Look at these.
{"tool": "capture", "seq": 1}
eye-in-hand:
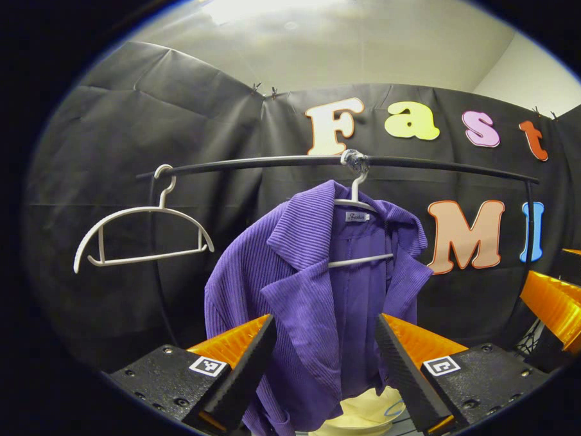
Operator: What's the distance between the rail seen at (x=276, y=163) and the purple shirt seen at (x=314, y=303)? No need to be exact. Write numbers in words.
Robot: twenty-three centimetres
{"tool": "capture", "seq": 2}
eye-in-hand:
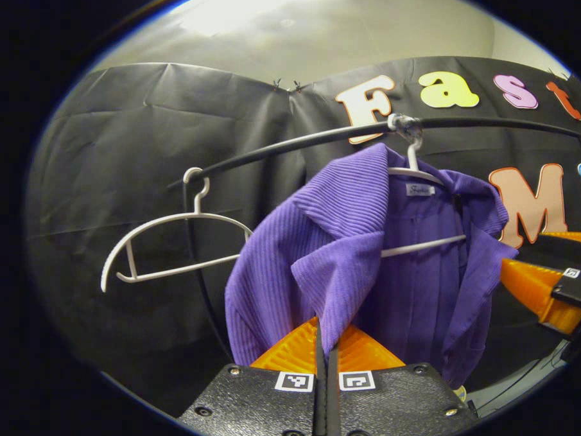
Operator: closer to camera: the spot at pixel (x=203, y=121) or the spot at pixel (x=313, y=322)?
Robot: the spot at pixel (x=313, y=322)
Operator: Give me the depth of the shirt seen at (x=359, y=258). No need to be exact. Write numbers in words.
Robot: twelve centimetres
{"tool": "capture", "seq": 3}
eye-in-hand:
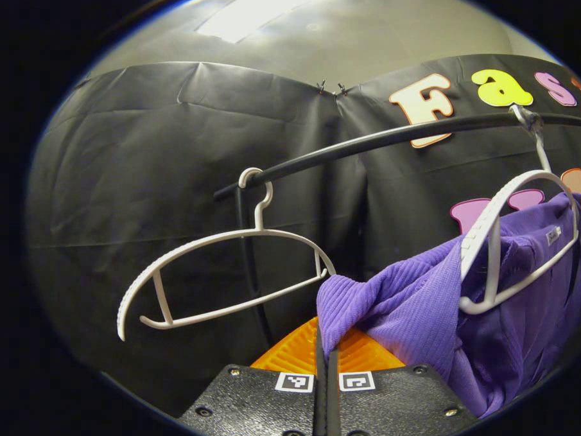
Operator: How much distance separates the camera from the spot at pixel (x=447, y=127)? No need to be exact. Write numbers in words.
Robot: thirteen centimetres
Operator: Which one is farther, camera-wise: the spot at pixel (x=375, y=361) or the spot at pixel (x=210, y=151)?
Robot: the spot at pixel (x=210, y=151)
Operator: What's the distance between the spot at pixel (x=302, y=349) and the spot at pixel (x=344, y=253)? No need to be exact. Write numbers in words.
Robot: fifty-two centimetres
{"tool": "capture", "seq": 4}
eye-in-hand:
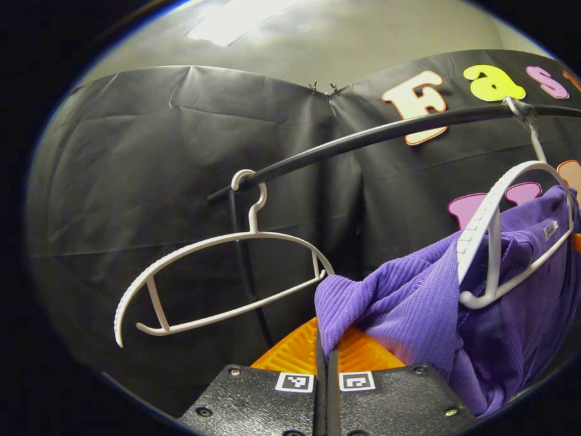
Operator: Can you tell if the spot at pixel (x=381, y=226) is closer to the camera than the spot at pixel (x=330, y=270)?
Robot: nope
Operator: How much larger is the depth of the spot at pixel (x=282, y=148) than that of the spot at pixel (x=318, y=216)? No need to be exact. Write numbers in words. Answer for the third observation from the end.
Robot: thirteen centimetres
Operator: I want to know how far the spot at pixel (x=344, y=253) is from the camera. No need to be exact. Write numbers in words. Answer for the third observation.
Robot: fifty-eight centimetres
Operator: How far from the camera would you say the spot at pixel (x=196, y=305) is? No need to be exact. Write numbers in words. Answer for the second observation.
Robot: forty-five centimetres
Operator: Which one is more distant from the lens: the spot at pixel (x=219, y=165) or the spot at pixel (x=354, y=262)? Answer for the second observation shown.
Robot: the spot at pixel (x=219, y=165)
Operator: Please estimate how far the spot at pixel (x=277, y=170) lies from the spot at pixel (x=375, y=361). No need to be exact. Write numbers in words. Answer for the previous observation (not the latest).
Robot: twenty-two centimetres
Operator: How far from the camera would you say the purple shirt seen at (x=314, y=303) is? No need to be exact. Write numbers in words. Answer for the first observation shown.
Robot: seventeen centimetres
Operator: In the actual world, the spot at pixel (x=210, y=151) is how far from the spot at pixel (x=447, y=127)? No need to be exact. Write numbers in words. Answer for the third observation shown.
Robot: forty-five centimetres
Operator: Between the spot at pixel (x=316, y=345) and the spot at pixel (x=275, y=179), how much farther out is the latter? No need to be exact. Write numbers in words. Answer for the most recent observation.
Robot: forty-two centimetres
